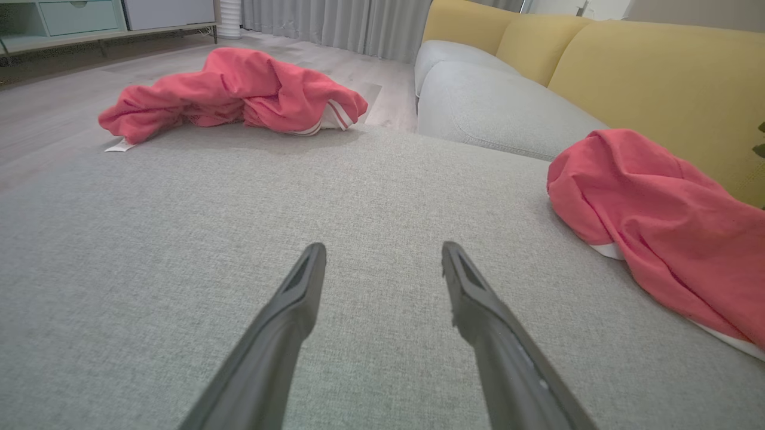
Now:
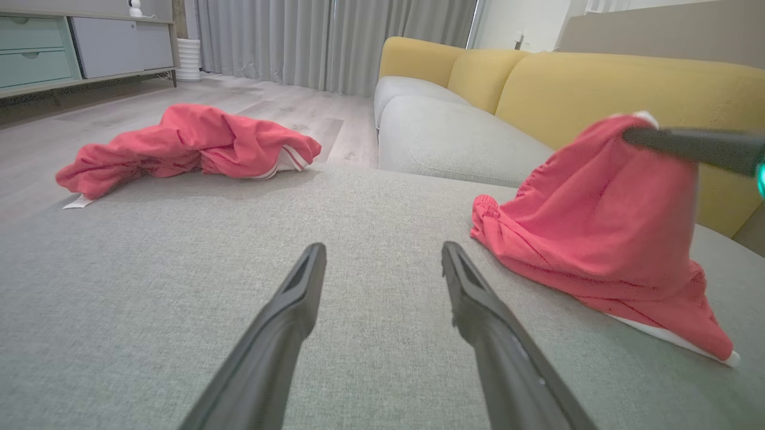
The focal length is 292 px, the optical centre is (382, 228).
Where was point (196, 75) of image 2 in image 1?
[237, 32]
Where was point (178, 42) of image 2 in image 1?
out of view
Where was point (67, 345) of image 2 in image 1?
[104, 290]
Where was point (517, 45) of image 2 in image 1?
[580, 12]
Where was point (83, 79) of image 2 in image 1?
[129, 30]
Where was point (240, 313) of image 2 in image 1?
[283, 274]
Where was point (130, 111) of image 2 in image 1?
[172, 66]
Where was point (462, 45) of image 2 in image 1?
[516, 9]
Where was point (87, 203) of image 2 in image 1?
[129, 147]
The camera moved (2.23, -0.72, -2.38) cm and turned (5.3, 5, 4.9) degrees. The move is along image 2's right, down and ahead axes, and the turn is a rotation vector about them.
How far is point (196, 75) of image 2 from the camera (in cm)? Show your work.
In image 1: (237, 32)
Lens distortion: small
Without the rotation = (237, 32) rotated by (-5.3, -5, -4.9) degrees = (197, 74)
Parallax in x = 197 − 196 = 1 px, too small to triangulate
Estimated depth ≈ 277.5 cm
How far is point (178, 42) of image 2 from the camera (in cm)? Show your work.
In image 1: out of view, so can't triangulate
Estimated depth ≈ 246.7 cm
